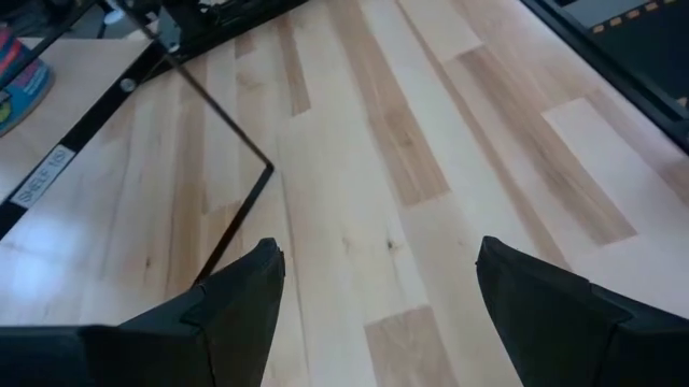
Operator: What two moves in the plane normal to the approach direction would put the TCP in line with the blue-lidded tin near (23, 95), in millimeters?
Robot: left by 214 / up by 42
Operator: how far ahead of the gripper tips is the blue-lidded tin along its axis
Answer in millimeters. Just the number.
Robot: 128
